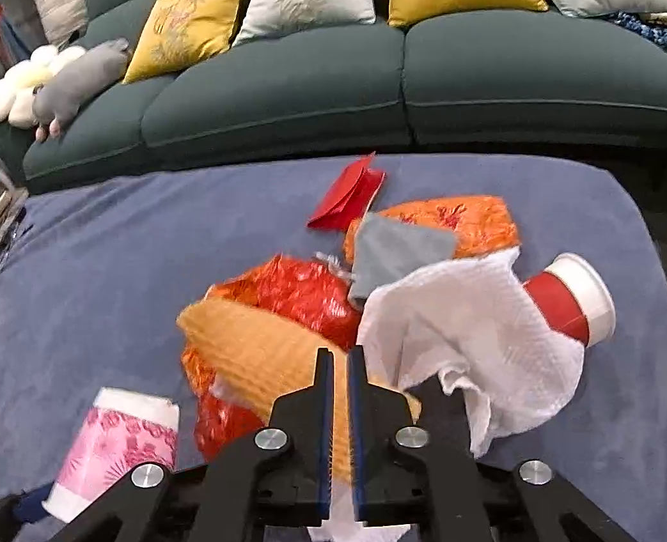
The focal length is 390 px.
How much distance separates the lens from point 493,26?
2.433 ft

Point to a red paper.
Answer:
[352,195]

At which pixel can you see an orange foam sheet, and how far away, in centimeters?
(268, 346), 19.5 centimeters

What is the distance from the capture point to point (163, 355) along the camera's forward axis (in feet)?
1.05

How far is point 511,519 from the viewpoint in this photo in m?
0.07

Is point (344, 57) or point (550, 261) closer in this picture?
point (550, 261)

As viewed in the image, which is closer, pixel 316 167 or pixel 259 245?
pixel 259 245

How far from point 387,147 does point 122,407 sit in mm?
851

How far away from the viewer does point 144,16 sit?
3.931 ft

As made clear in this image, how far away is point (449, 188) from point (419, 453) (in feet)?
1.10

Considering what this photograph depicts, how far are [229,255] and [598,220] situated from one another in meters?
0.36

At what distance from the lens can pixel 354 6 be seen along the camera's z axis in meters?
0.90

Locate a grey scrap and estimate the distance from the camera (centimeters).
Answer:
(396, 250), 28.8 centimeters

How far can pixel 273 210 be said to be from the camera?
412mm

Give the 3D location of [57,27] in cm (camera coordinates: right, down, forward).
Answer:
(-138.3, -119.6, 133.1)

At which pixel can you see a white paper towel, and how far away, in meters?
(467, 333), 0.209 meters

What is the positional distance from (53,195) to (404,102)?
2.438 feet

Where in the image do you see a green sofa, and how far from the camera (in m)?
(403, 90), 0.769 m

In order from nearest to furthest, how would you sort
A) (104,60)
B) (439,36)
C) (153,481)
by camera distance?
(153,481), (439,36), (104,60)

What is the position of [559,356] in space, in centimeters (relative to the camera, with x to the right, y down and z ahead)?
(11.7, 4.5, 17.9)

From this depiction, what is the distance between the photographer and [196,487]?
7.2 cm

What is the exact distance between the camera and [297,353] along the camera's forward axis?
7.56 inches
